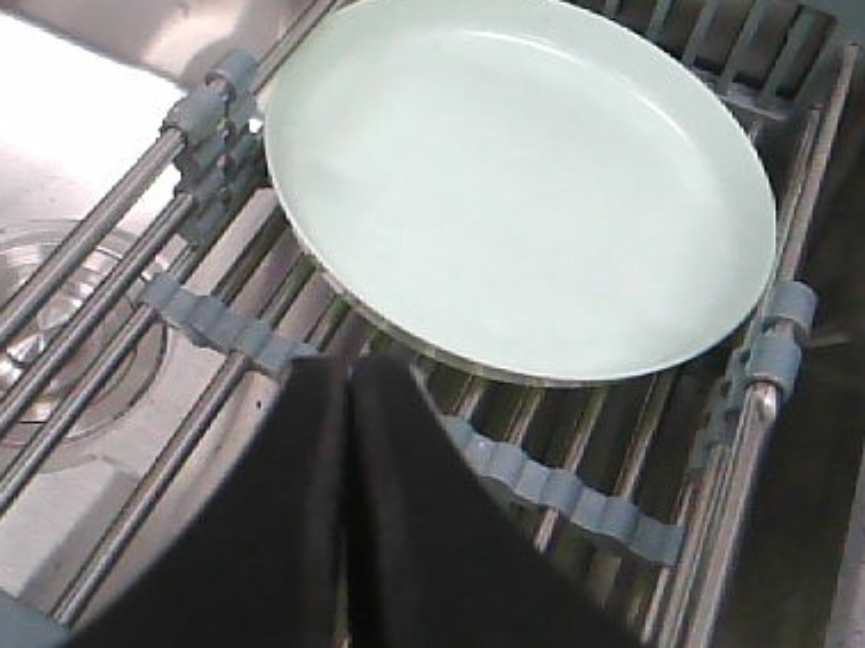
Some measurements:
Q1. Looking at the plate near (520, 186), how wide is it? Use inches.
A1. 6.7 in

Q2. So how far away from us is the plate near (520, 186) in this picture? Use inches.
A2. 15.3 in

